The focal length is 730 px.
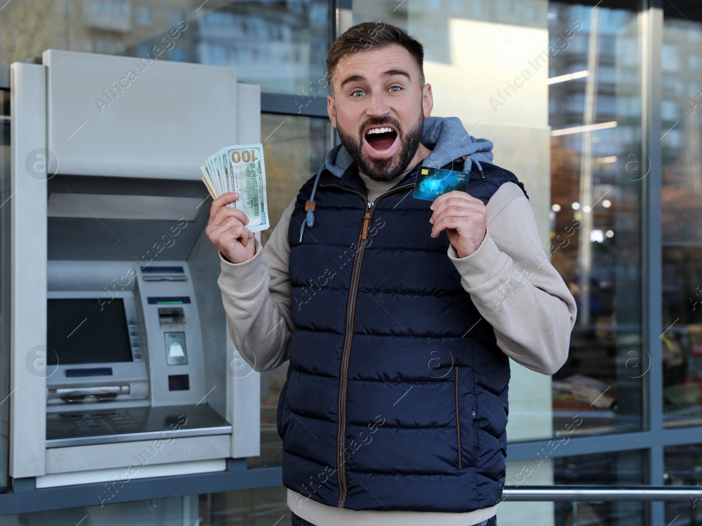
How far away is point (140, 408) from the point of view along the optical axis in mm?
3142

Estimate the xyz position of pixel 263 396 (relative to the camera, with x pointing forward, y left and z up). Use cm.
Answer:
(349, 42, -64)

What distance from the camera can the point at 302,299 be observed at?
196cm

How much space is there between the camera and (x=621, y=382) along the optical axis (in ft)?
14.6

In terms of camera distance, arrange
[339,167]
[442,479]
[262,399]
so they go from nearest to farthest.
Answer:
[442,479], [339,167], [262,399]

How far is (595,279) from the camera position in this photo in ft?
14.5

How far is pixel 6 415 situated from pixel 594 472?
323 centimetres

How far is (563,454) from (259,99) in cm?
260

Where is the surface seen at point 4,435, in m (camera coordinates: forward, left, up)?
(2.87, 1.38, -0.68)

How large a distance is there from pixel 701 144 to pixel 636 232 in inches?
32.0

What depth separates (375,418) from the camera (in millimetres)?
1766

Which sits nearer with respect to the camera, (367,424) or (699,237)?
(367,424)

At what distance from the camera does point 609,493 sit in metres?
2.44

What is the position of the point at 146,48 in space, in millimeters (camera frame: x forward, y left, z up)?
(3358, 948, 994)

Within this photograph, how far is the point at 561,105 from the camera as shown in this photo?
4.30 meters

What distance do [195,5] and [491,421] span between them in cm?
260

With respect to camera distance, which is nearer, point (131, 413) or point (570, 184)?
point (131, 413)

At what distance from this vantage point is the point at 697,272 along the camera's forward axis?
4.64m

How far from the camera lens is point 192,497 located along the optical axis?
3246mm

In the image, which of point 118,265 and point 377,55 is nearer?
point 377,55

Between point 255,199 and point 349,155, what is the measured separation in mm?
297

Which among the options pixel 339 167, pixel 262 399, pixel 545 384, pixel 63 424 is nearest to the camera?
pixel 339 167

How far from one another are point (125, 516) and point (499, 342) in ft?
6.92
